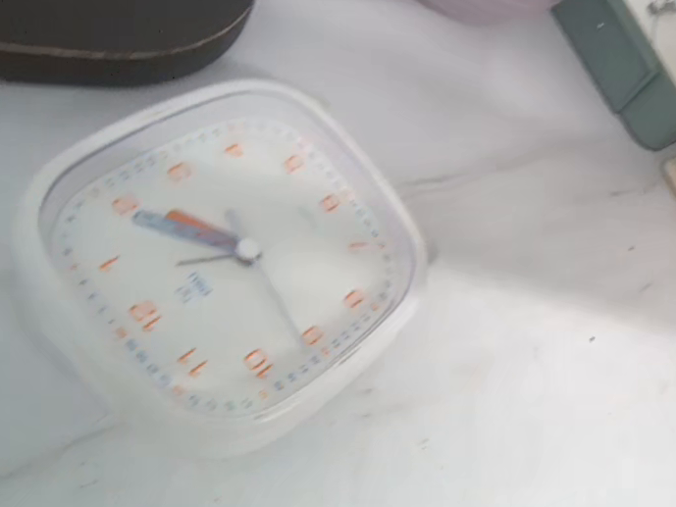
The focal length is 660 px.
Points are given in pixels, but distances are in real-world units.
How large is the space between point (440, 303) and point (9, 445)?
133 mm

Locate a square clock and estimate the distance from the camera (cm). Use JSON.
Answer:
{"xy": [220, 263], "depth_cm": 21.7}

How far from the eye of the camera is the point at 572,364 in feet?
0.934

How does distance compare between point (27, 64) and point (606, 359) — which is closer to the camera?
point (27, 64)

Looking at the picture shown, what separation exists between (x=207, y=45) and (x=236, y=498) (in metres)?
0.144

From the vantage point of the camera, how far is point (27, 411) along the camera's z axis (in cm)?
22.1

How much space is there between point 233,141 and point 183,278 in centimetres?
4.2

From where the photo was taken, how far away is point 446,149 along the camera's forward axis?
307mm

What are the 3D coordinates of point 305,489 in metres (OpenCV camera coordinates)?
(-0.007, 0.070, 0.232)

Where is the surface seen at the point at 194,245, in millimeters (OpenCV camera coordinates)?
(-36, -2, 217)

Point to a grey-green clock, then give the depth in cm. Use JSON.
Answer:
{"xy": [651, 38], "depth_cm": 33.8}

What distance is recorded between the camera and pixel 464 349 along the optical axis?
270 mm

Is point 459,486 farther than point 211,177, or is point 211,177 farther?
point 459,486

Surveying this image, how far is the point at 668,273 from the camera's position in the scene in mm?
330

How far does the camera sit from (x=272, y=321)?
0.702ft

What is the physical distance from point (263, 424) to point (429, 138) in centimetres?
14.8

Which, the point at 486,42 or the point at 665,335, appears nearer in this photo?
the point at 665,335

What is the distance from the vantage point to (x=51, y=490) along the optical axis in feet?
0.707

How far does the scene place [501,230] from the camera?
300 mm
